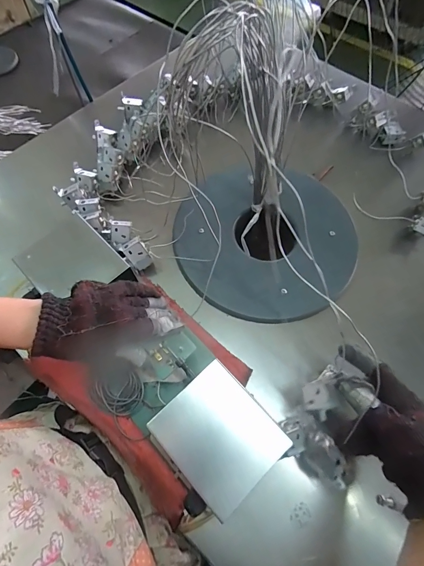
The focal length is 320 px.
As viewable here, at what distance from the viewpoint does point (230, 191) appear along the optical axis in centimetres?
58.5

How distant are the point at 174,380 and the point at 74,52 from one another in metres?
1.207

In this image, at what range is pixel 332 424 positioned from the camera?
16.05 inches

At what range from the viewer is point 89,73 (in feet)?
3.683

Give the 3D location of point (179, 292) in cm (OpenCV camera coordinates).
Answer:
(-5.8, 1.7, 56.8)

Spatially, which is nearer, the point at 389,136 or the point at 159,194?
the point at 159,194

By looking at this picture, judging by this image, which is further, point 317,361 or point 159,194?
point 159,194

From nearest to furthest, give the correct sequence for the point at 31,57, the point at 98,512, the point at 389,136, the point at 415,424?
the point at 98,512, the point at 415,424, the point at 389,136, the point at 31,57

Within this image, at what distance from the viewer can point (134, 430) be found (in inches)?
16.15

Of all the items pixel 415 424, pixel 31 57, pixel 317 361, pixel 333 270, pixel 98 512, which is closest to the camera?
pixel 98 512

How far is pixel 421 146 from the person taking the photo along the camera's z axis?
24.69 inches

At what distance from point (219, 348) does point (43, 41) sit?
113.9cm

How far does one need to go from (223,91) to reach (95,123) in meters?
0.284

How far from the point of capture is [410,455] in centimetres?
29.1

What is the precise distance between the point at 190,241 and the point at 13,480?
0.412m

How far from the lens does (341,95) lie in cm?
68.2

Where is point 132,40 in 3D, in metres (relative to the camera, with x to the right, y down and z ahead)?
(-0.277, -0.844, 1.117)

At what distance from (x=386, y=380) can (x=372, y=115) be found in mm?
552

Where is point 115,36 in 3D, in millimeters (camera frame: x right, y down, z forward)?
(-342, -872, 1132)

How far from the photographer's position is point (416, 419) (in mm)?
312

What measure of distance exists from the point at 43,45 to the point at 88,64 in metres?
0.159

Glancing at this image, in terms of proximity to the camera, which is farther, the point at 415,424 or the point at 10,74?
the point at 10,74

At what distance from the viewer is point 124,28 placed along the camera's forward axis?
1.130 meters
